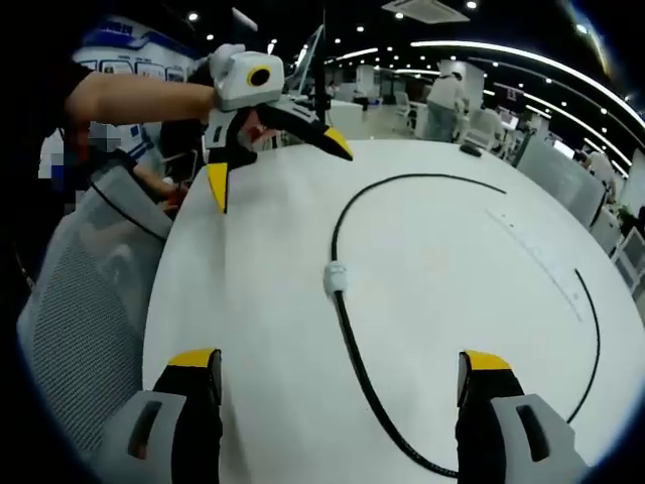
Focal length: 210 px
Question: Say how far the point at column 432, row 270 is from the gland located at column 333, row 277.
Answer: 4.7 inches

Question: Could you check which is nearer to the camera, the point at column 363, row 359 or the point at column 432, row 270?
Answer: the point at column 363, row 359

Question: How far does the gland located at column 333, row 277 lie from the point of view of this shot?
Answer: 8.4 inches

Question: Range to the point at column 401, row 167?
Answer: 17.4 inches

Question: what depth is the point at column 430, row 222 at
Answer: 11.7 inches

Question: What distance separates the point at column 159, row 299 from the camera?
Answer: 7.7 inches

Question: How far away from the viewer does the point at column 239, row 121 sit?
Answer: 8.2 inches

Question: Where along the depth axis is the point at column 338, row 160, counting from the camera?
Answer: 18.1 inches

